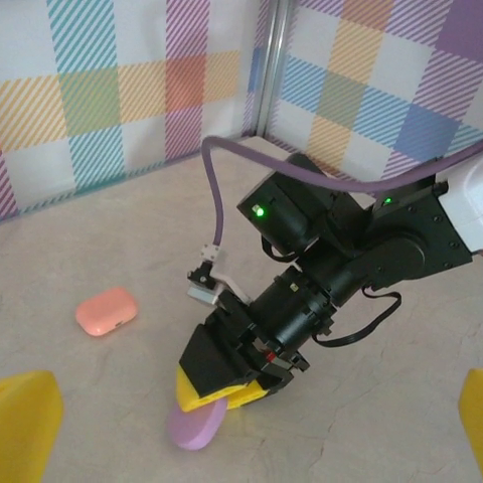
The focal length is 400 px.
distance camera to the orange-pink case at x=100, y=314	0.41 metres
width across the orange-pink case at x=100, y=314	0.06 metres
